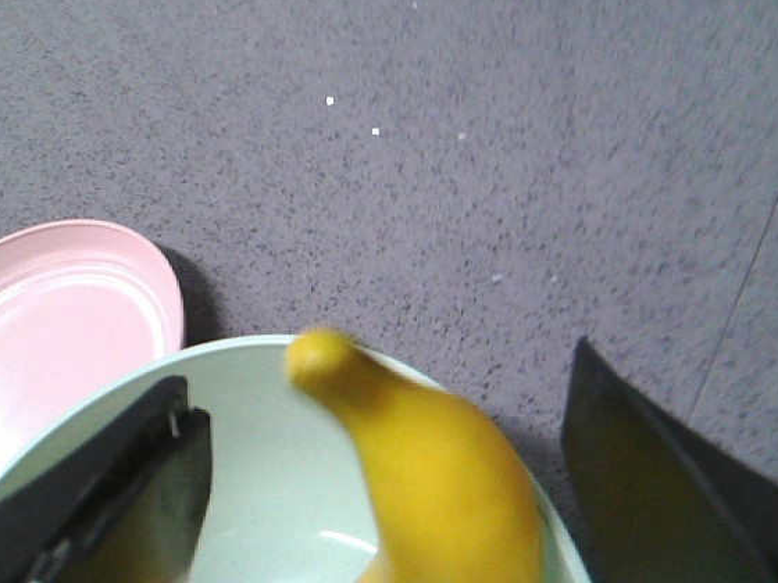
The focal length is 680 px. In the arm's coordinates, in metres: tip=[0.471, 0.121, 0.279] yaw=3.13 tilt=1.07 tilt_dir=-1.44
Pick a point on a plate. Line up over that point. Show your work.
Plate: pixel (68, 304)
Where the gripper would land: (416, 473)
Gap right in the picture ≈ -0.215 m
Gap up in the picture ≈ 0.164 m
Picture right, in the arm's axes = (cos(yaw), sin(yaw)) = (cos(3.13), sin(3.13)) = (-1.000, 0.012)
Picture up, in the arm's axes = (-sin(yaw), cos(yaw)) = (-0.012, -1.000)
Move = gap right × picture right + gap up × picture up = -0.215 × (-1.000, 0.012) + 0.164 × (-0.012, -1.000) = (0.213, -0.167) m
Target = tip + move = (0.471, 0.121) + (0.213, -0.167) = (0.684, -0.046) m
Length of the move = √(0.213² + (-0.167)²) = 0.271 m
Already lined up (within 0.02 m)? 0.271 ≥ 0.02, so no
